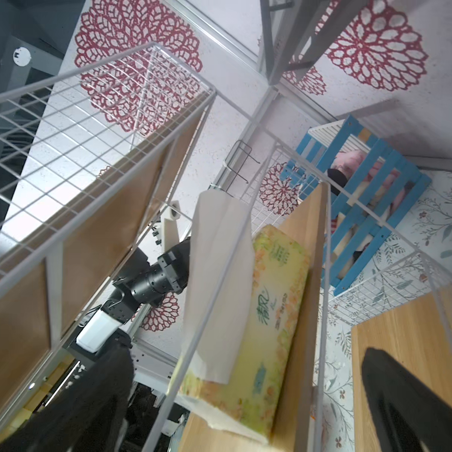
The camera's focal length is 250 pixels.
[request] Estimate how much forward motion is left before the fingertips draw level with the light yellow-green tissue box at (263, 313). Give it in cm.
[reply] ~6.7 cm
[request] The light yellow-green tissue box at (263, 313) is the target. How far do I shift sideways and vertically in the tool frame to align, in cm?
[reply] right 1.0 cm, down 4.2 cm
